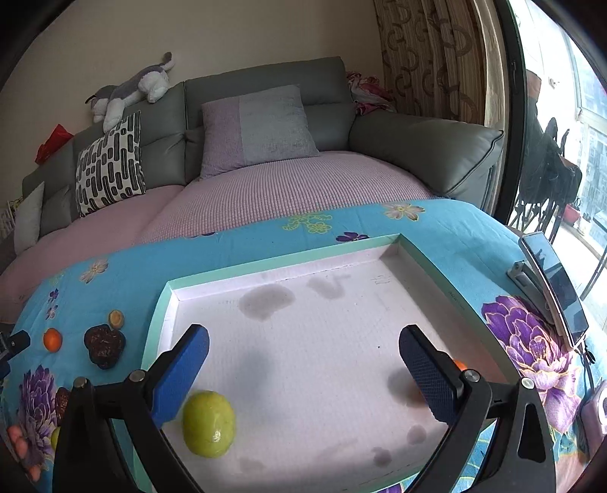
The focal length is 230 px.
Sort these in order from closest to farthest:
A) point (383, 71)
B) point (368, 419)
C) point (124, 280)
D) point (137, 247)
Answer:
1. point (368, 419)
2. point (124, 280)
3. point (137, 247)
4. point (383, 71)

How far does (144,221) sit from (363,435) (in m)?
0.715

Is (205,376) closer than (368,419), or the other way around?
(368,419)

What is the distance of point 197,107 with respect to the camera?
810 millimetres

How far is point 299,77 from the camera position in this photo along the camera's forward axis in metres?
0.794

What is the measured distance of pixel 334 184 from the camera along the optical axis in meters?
0.491

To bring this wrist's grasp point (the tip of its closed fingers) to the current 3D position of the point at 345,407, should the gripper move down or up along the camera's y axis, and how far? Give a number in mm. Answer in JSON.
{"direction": "down", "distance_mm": 73}

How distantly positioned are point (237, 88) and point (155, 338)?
102.6cm

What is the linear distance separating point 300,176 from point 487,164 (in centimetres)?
50.2

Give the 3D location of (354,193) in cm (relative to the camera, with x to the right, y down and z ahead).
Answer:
(10.8, -14.0, 45.8)

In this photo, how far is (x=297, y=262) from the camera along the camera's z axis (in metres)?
0.261

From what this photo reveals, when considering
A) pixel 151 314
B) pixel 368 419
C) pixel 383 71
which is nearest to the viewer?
pixel 368 419

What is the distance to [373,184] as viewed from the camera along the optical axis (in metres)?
0.487

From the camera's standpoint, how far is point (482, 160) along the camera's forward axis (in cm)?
40.8

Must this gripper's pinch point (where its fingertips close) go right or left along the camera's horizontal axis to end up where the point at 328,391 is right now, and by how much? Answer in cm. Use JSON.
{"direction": "right", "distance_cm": 1.9}

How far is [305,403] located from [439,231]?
310mm

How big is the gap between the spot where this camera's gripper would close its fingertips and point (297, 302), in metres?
0.109

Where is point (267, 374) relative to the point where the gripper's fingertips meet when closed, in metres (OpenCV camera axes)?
(-0.030, 0.057, 0.046)

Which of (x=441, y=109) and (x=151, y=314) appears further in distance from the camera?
(x=441, y=109)

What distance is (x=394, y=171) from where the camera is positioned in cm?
54.1

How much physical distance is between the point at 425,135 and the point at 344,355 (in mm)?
619

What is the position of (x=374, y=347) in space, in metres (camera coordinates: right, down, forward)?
(0.063, 0.075, 0.185)

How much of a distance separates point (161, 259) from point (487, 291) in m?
0.466

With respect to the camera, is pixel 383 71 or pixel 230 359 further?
pixel 383 71

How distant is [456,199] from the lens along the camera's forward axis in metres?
0.468

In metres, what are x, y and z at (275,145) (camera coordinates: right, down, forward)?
(-0.088, -0.374, 0.680)

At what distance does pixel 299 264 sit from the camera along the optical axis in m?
0.262
